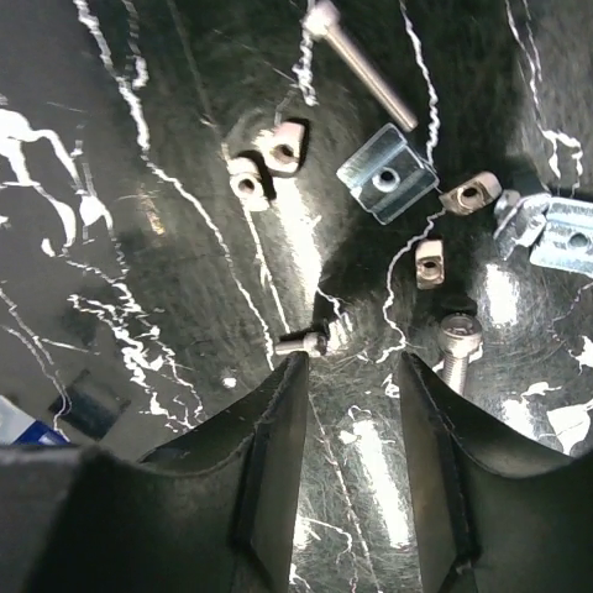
Input: Is the gap between the fingertips and the long screw at (x=356, y=59) smaller than 40 millimetres? (yes/no)
Output: No.
Input: Tell the distance of the fingers tips to the round-headed screw at (x=456, y=340). (Unit: mm)
Output: From the fingertips, the distance to the round-headed screw at (x=456, y=340) comes to 32 millimetres.
Input: How far do I shift left or right to line up with the short dark screw at (x=302, y=344)? (Unit: mm)
Output: The lateral shift required before the jaws line up with the short dark screw at (x=302, y=344) is 17 millimetres left.
Input: Forward gap along the gripper's pointing direction between gripper tips and the short dark screw at (x=302, y=344)? (Unit: mm)
Output: Along the gripper's pointing direction, the short dark screw at (x=302, y=344) lies ahead of the fingertips by 12 millimetres.
